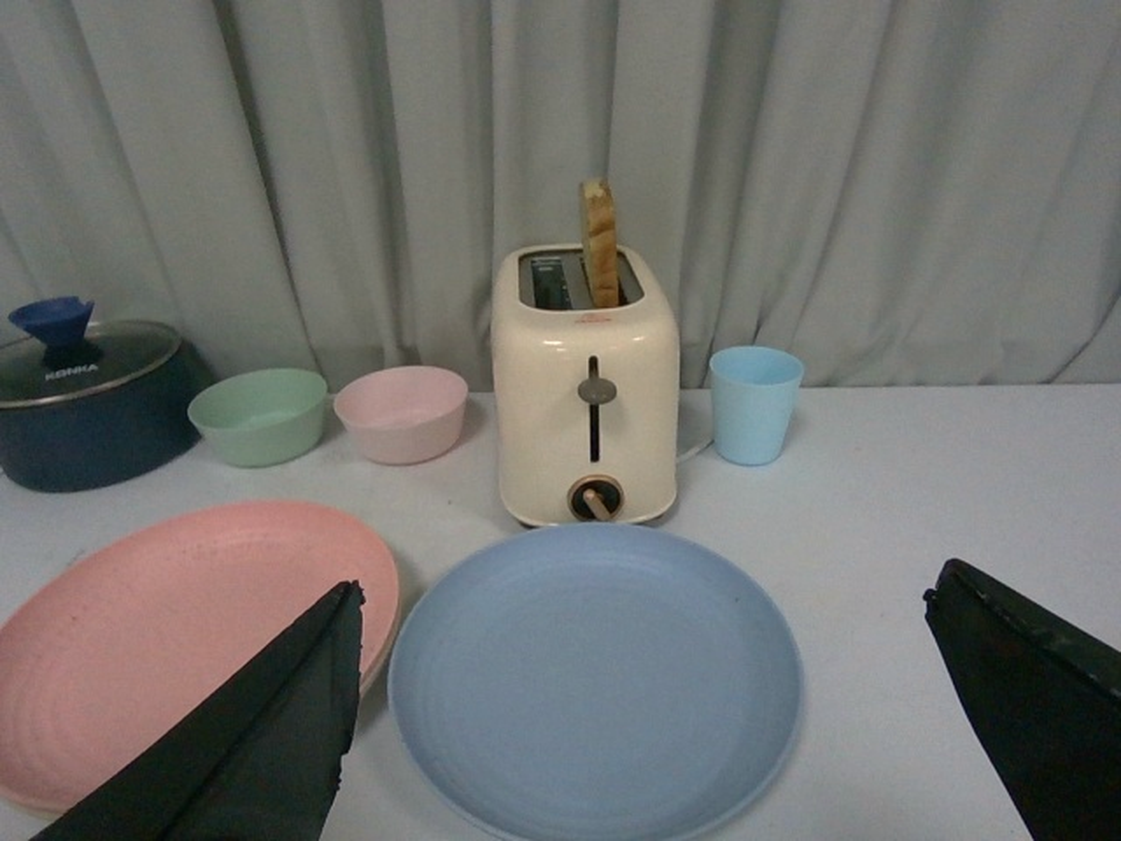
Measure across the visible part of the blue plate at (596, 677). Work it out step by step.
True size ≈ 22.1 cm
Edge pixels: (389, 682), (803, 682)
Apparent size = 803 - 389 = 414 px
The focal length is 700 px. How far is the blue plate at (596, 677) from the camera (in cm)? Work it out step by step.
Distance from the camera = focal length × true size / apparent size = 700 × 22.1 / 414 = 37.4 cm
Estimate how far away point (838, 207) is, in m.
0.59
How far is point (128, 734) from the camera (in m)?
0.37
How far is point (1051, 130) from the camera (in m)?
0.56
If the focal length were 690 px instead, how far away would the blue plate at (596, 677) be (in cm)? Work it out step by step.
Distance from the camera = focal length × true size / apparent size = 690 × 22.1 / 414 = 36.8 cm
